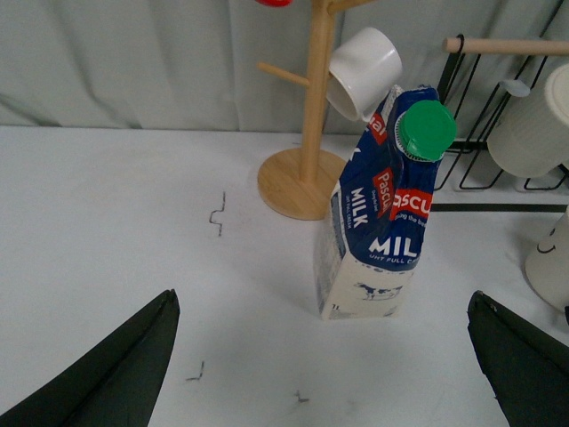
- For someone standing behind the camera and looking the same way, is the green cap at [428, 126] to their right or left?
A. left B. right
- B
- If you rotated the image a full 360 degrees, which side of the wooden mug tree would the green cap at [428, 126] be on, left or right?
A. right B. left
- A
- If a photographer sorted just the green cap at [428, 126] and the wooden mug tree into near and far layers, would the green cap at [428, 126] go in the foreground or the background?
A. the foreground B. the background
- A
- Is it false that the green cap at [428, 126] is closer to the camera than the wooden mug tree?
A. yes B. no
- B
